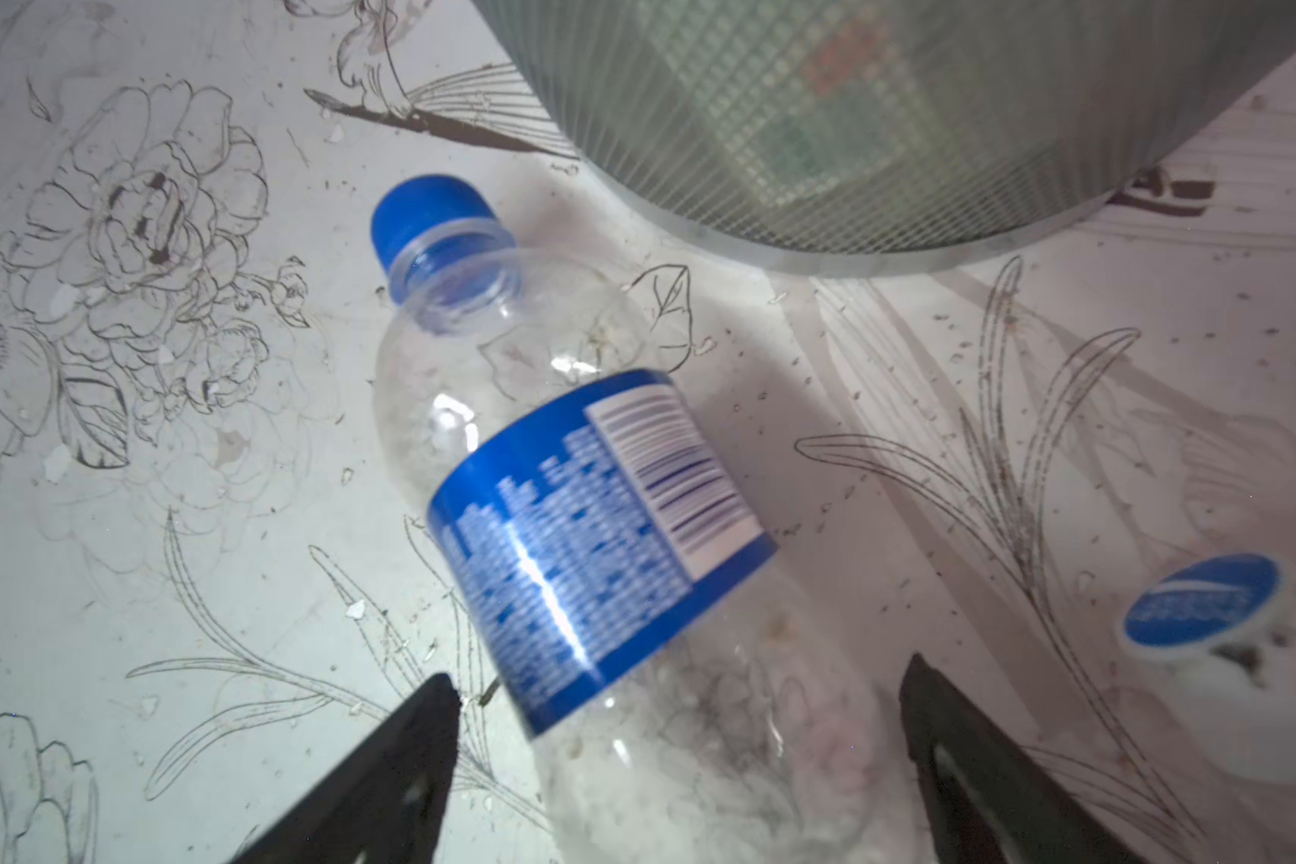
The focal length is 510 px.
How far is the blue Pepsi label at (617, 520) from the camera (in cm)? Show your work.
True size ≈ 4.9 cm
Opposite edges: (471, 614), (716, 457)
Size in pixels = √((716 − 471)² + (614 − 457)²) = 291 px
Depth = focal length × true size ÷ size in pixels = 510 × 4.9 ÷ 291 = 8.6 cm
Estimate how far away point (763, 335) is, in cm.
14.0
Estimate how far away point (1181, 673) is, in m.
0.087
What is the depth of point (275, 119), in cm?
18.1
